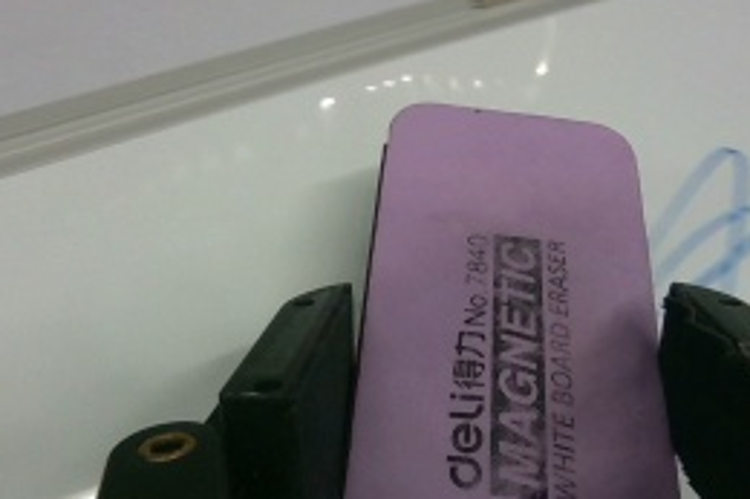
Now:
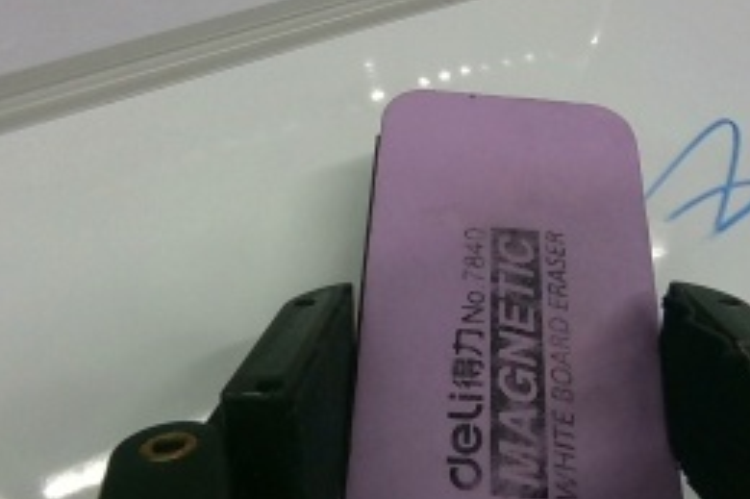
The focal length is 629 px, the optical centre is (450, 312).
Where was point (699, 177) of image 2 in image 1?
[708, 205]
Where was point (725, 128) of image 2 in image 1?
[729, 156]
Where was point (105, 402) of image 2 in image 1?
hidden
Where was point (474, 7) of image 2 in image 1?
[476, 41]
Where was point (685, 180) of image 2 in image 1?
[696, 207]
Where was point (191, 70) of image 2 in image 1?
[196, 109]
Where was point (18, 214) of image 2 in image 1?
[22, 263]
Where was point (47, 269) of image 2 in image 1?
[57, 320]
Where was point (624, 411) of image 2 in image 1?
moved
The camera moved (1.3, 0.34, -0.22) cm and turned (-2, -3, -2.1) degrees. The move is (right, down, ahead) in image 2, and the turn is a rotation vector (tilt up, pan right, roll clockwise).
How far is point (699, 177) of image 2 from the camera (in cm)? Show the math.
Same point in image 1: (708, 205)
Lens distortion: small
Without the rotation = (708, 205) rotated by (2, 3, 2.1) degrees = (753, 190)
Disparity in x = 753 - 699 = 54 px
Pixels from centre = 753 - 450 = 303 px
Depth = (focal length * move right - pixels from centre * move ahead) / disparity = (629 * 1.3 - 303 * (-0.22)) / 54 = (817.7 - (-66.66)) / 54 = 884.36 / 54 = 16.4 cm
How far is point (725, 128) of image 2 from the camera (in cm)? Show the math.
Same point in image 1: (729, 156)
Lens distortion: small
Without the rotation = (729, 156) rotated by (2, 3, 2.1) degrees = (778, 140)
Disparity in x = 778 - 725 = 53 px
Pixels from centre = 778 - 450 = 328 px
Depth = (focal length * move right - pixels from centre * move ahead) / disparity = (629 * 1.3 - 328 * (-0.22)) / 53 = (817.7 - (-72.16)) / 53 = 889.86 / 53 = 16.8 cm
